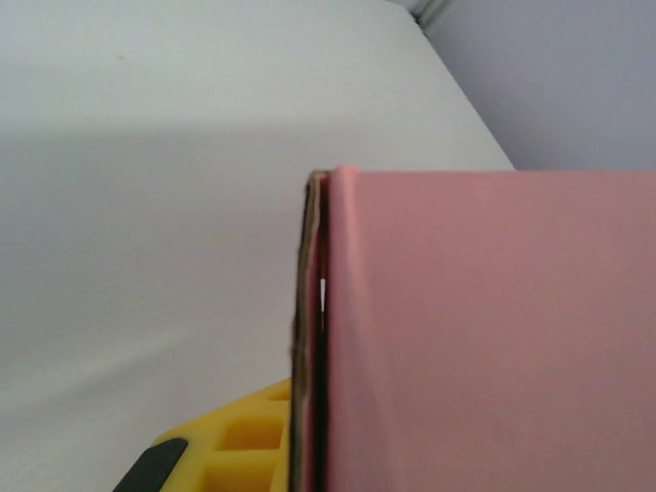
The camera sees the point at (x=24, y=474) at a depth of 16.5 cm.
Comparing the point at (x=22, y=442) with the point at (x=72, y=205), the nearer to the camera is the point at (x=22, y=442).
The image puts the point at (x=32, y=231) at a depth of 20.8 cm.
The z-distance from the camera to the point at (x=306, y=132) is 37.2 cm.
As far as I can tell, the point at (x=494, y=55) is 67.3 cm from the camera.
In this image, the depth of the point at (x=88, y=92) is roughly 26.4 cm.
